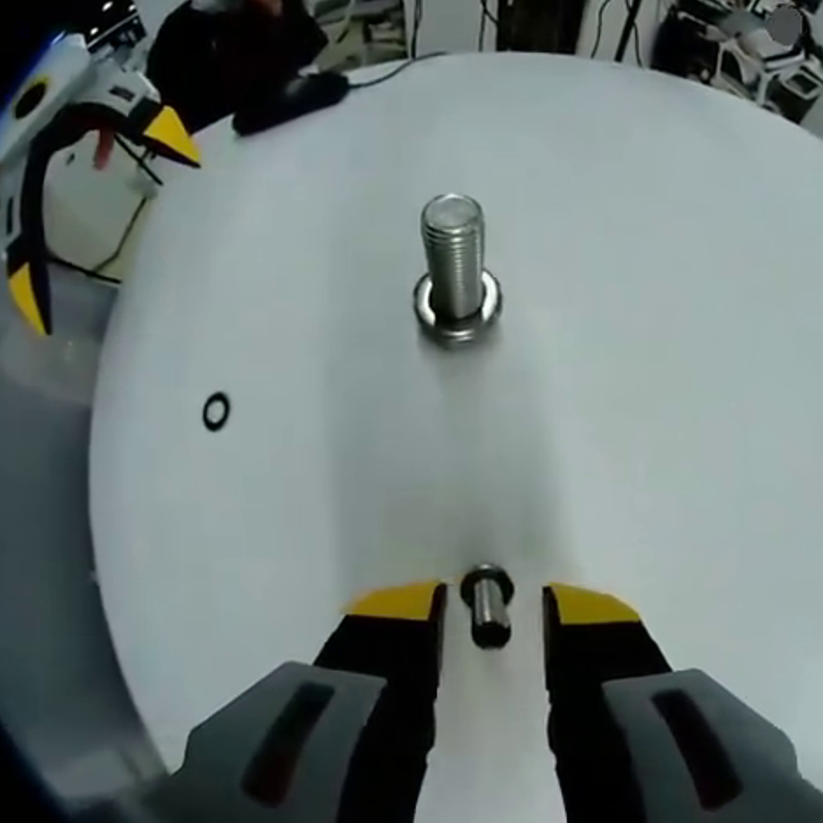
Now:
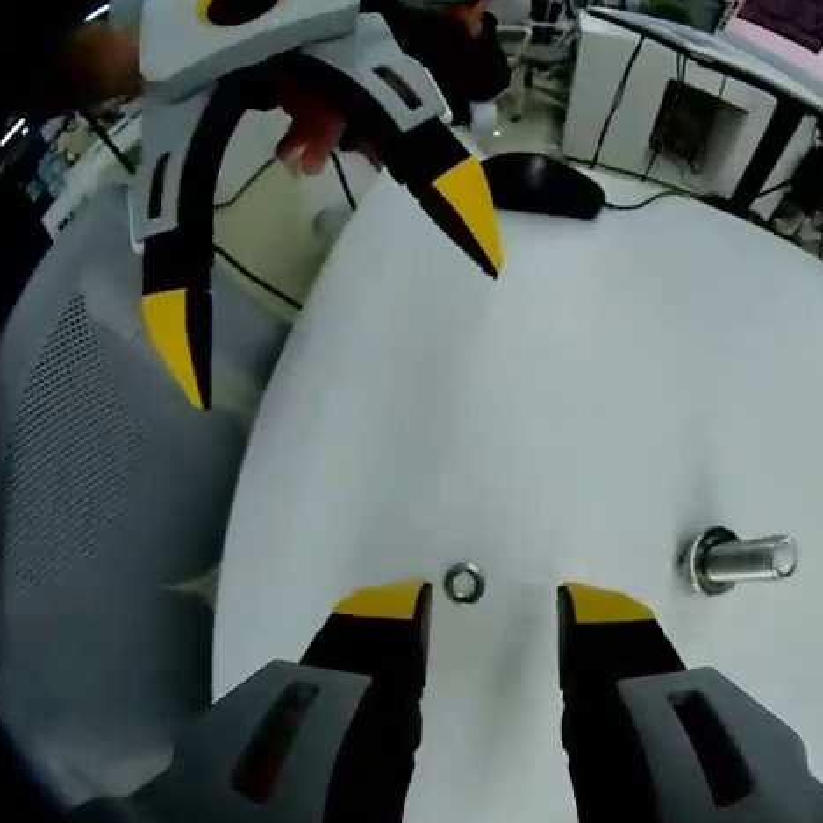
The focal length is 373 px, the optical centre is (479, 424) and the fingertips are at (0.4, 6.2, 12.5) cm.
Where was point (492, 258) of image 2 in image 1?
[198, 161]
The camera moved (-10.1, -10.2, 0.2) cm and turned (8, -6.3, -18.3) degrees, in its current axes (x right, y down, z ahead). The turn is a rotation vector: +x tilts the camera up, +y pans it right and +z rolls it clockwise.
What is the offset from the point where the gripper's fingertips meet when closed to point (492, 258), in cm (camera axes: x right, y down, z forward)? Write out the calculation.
In image 1: (198, 161)
Lens distortion: too large to triangulate
Estimated depth ≈ 13.9 cm
Right of the camera ≈ 0.5 cm
Down from the camera ≈ -6.7 cm
Offset = (right, down, depth) − fingertips = (0.5, -6.7, 13.9) − (0.4, 6.2, 12.5) = (0.1, -12.9, 1.4) cm
Would closing now pinch that exact spot? no
